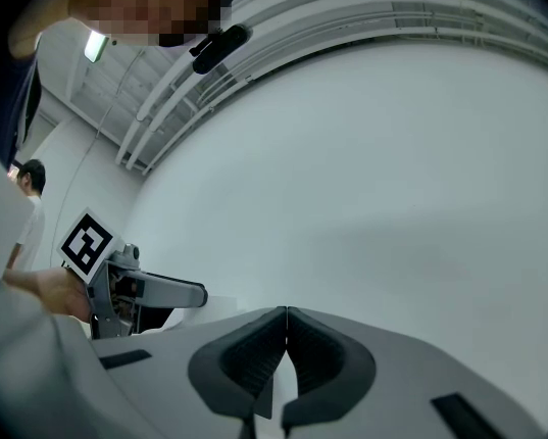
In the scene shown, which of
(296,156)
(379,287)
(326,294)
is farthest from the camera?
(296,156)

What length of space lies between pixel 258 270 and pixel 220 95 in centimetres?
134.2

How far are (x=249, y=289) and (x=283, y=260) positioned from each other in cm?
7.4

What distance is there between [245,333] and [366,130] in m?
0.375

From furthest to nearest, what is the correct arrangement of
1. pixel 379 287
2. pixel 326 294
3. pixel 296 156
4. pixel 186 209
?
pixel 186 209 → pixel 296 156 → pixel 326 294 → pixel 379 287

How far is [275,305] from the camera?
0.199 metres

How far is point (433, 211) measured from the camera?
14.2cm

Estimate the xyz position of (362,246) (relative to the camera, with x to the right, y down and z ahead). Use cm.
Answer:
(11.4, 3.4, 17.6)

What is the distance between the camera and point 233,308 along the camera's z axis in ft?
0.760

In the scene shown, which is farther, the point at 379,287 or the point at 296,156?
the point at 296,156

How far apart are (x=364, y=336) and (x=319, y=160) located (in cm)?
29.2

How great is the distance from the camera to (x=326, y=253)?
0.198 metres

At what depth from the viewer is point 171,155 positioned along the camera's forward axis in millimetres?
1306

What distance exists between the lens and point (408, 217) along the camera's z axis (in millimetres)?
158

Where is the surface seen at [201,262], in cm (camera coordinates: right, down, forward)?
(-16.5, 9.6, 32.9)

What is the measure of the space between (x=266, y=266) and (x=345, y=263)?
0.120 m

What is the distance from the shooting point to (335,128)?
0.312 meters

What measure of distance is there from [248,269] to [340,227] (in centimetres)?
16.3

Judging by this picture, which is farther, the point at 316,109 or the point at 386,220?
the point at 316,109

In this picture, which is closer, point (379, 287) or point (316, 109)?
point (379, 287)

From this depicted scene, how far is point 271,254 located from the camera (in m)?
0.243

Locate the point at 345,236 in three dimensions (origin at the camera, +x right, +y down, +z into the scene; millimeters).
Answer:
(97, 22, 194)

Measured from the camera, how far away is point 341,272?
0.176 m
